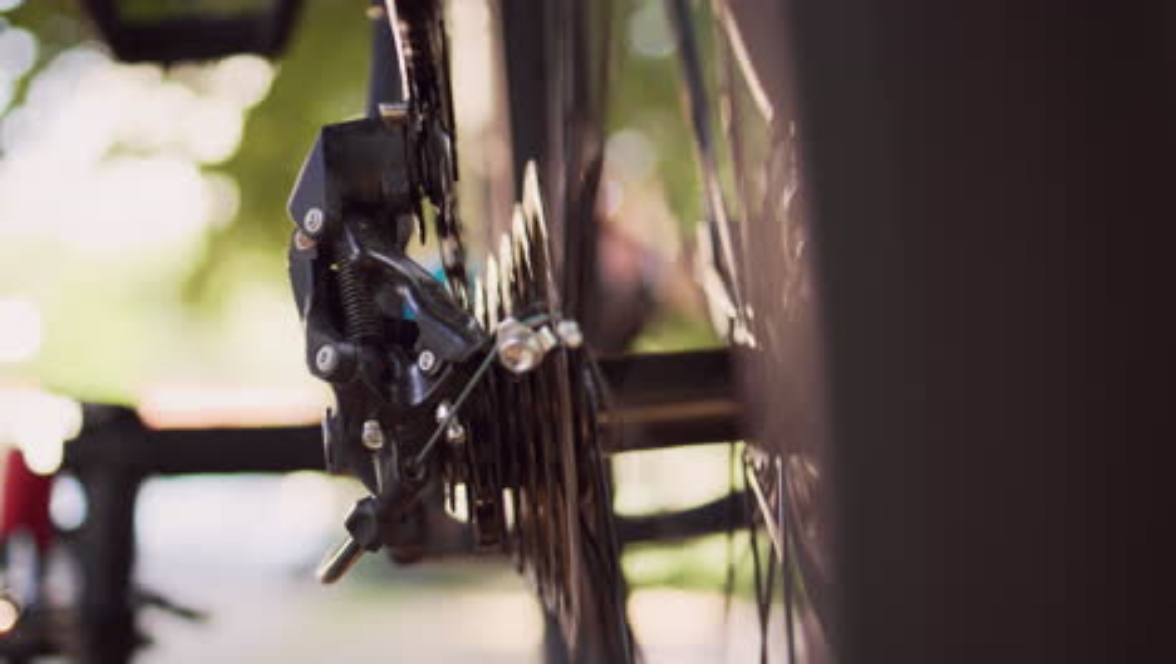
The distance from the camera to the rear derailleur is 49.1 cm.
The width of the rear derailleur is 6.1 cm.
Side to side, the width of the metal component at pixel (358, 305) is about 0.7 cm.
The metal component at pixel (358, 305) appears at a camera distance of 48.3 cm.
